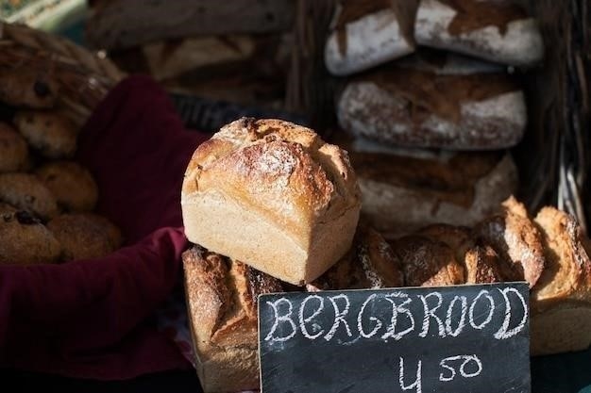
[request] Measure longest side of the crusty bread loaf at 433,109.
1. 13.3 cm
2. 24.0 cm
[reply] 2. 24.0 cm
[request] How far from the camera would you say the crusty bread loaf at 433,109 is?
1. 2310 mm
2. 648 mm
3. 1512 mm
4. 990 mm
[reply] 3. 1512 mm
